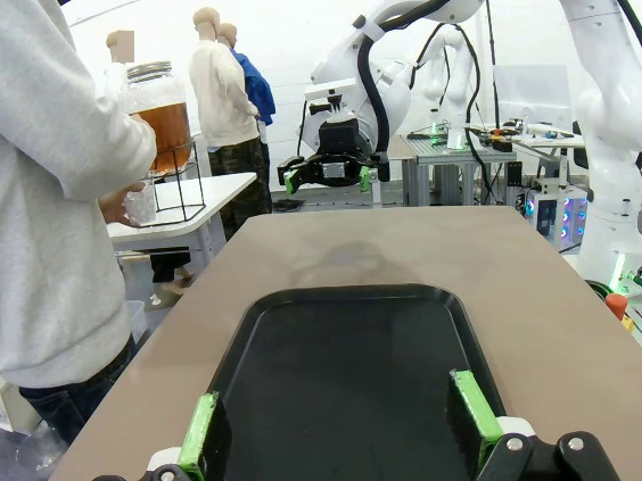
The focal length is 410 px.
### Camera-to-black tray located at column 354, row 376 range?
38.8 cm.

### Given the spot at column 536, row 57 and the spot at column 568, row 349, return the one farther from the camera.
The spot at column 536, row 57.

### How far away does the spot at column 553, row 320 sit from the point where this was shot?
43.5 cm.

